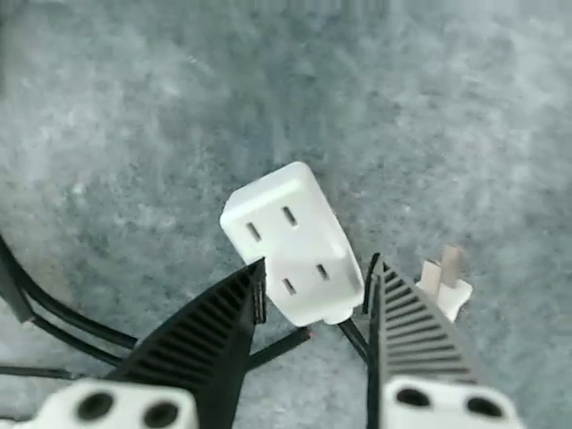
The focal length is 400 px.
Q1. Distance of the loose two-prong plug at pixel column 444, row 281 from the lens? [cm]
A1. I'd say 14.2 centimeters.

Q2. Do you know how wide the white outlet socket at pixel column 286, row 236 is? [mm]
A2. Maybe 26 millimeters.

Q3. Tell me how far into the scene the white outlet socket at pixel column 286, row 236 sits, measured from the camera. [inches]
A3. 4.7 inches from the camera.

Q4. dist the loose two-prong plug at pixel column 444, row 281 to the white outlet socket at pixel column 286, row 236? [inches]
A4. Somewhere around 2.4 inches.

